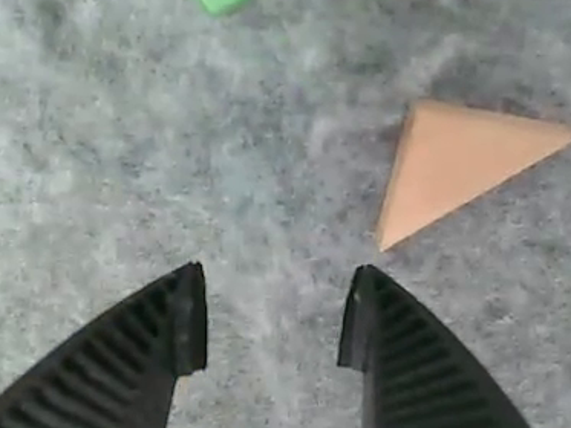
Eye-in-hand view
The range offset of pixel x=339, y=77 beyond pixel x=163, y=381 is 0.038 meters.
The range offset of pixel x=268, y=89 beyond pixel x=137, y=375 is 0.048 meters.
In this image, the depth of pixel x=231, y=152 is roughly 0.154 meters.
In camera coordinates, pixel x=23, y=245 has a depth of 0.163 meters.
Pixel x=241, y=54 is at a depth of 0.144 meters.
